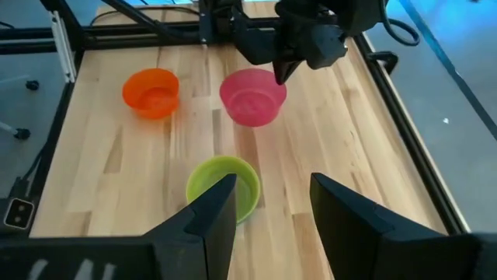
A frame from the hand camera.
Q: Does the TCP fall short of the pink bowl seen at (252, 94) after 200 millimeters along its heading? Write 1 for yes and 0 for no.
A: 1
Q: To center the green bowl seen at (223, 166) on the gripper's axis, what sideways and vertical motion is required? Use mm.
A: Left: 63 millimeters, down: 140 millimeters.
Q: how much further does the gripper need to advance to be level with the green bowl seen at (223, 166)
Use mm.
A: Approximately 298 millimeters.
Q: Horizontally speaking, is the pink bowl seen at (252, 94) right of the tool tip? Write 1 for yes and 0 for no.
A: 0
